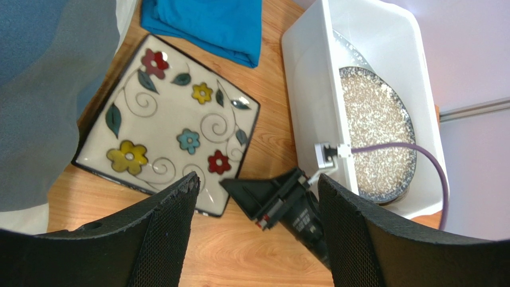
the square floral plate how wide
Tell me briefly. Close to 214 millimetres.
